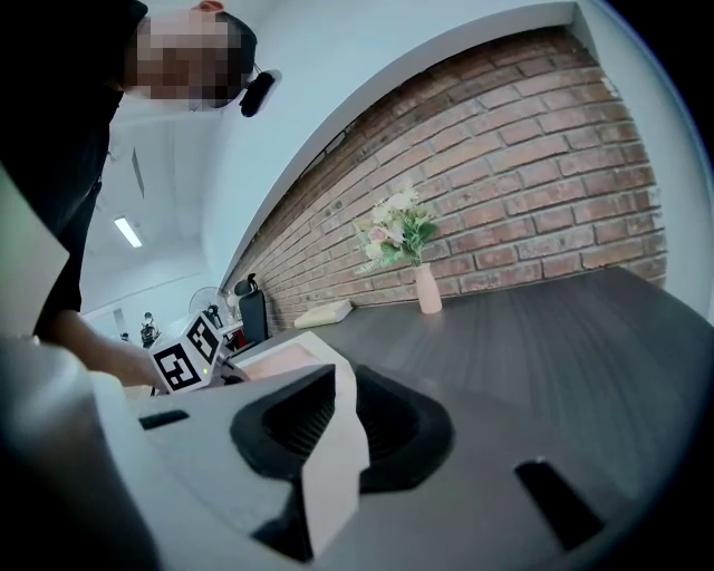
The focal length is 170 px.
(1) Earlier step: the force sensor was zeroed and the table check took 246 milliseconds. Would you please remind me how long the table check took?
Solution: The table check took 246 milliseconds.
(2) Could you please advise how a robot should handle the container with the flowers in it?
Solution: Grip gently and keep it upright.
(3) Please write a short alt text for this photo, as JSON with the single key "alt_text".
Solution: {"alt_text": "Fisheye view of a dark tabletop with a vase of flowers in front of a brick wall, and a person in dark clothing leaning in at the left."}
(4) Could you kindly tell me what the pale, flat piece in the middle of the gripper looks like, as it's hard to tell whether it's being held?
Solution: A pale, flat, pointed strip.
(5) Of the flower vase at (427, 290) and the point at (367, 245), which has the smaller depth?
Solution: That's the point at (367, 245).
